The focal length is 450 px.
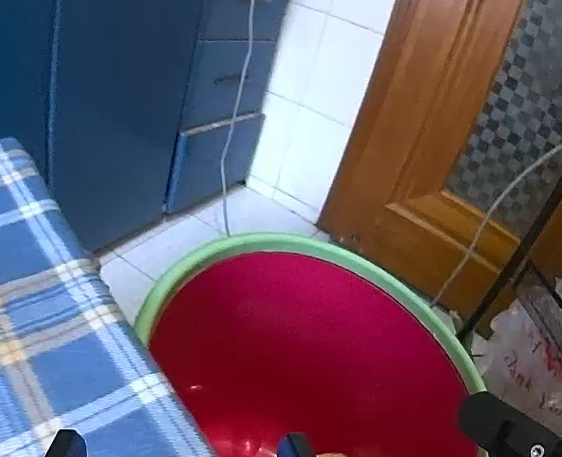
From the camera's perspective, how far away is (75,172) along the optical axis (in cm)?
82.2

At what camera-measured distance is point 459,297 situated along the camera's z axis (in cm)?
123.5

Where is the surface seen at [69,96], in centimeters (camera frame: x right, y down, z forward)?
(-35.7, -25.1, 71.2)

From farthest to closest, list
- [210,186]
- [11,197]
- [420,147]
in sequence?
1. [210,186]
2. [420,147]
3. [11,197]

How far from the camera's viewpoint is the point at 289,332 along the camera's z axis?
0.383m

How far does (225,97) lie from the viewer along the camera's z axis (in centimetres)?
117.2

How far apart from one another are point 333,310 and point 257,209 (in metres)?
1.075

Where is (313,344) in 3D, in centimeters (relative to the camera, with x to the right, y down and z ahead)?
(3.1, 10.1, 38.9)

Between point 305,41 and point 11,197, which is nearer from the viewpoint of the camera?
point 11,197

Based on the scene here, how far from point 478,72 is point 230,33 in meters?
0.616

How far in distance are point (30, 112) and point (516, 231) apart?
1.166m

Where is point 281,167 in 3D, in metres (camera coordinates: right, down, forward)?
(0.004, -0.200, 1.457)

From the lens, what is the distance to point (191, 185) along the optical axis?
1236 mm

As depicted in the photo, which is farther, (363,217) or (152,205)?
(363,217)

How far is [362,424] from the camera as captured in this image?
38.8 cm

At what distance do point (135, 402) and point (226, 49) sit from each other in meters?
1.039

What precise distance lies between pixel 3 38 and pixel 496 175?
1.125 m

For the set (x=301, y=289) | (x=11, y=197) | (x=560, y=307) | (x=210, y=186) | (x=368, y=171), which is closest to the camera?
(x=11, y=197)

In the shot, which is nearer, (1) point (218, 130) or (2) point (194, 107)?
(2) point (194, 107)

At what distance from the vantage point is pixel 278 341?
1.268 feet

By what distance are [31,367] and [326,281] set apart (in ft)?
0.798

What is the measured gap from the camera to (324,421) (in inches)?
16.55

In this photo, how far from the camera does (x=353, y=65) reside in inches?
47.93
